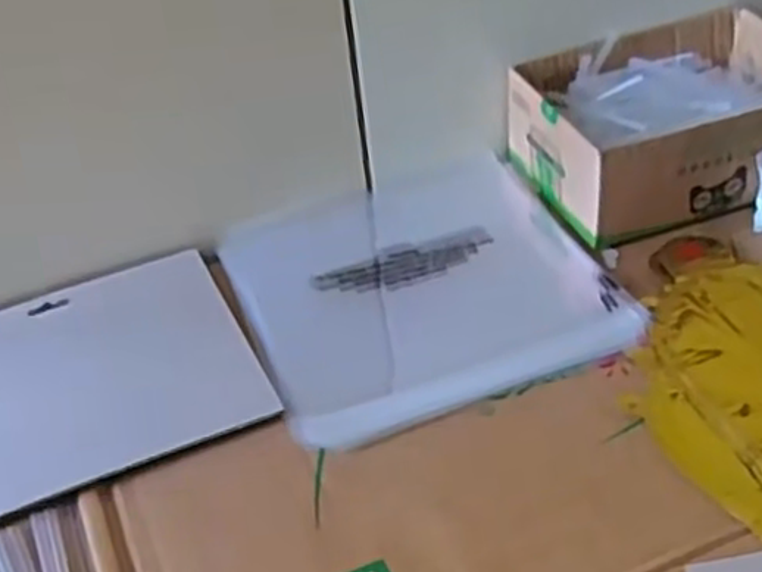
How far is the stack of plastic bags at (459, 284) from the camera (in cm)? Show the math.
Edges: (291, 432), (643, 305)
True span: about 23.2 cm
Span in pixels = sqrt((643 - 291)^2 + (432 - 305)^2) = 374 px
Focal length: about 990 px
Distance = focal length * true span / span in pixels = 990 * 23.2 / 374 = 61.4 cm
